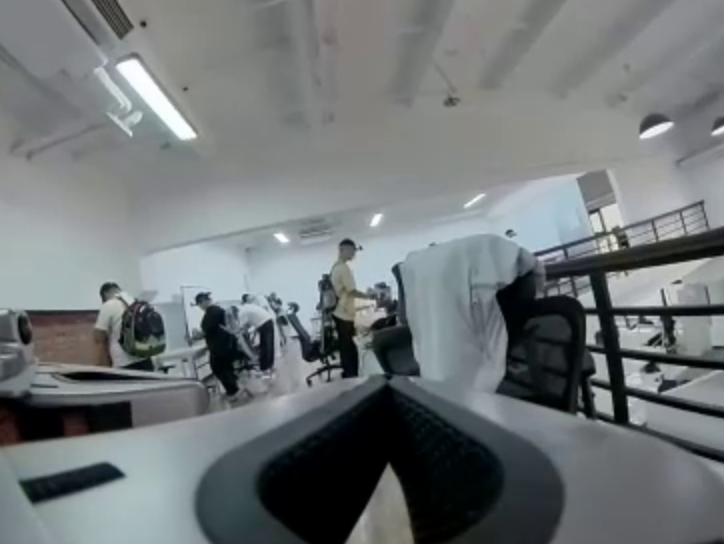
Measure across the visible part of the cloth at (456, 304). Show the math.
True size ≈ 20.3 cm
Opposite edges: (405, 288), (502, 320)
Apparent size = √((502 − 405)² + (320 − 288)²) = 102 px
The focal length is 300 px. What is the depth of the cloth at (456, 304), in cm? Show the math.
Depth = focal length × true size ÷ apparent size = 300 × 20.3 ÷ 102 = 59.7 cm
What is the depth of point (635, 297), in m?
5.316
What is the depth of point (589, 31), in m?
3.199
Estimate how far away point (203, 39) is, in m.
2.239
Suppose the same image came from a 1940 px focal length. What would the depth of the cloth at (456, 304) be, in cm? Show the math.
Depth = focal length × true size ÷ apparent size = 1940 × 20.3 ÷ 102 = 386.1 cm
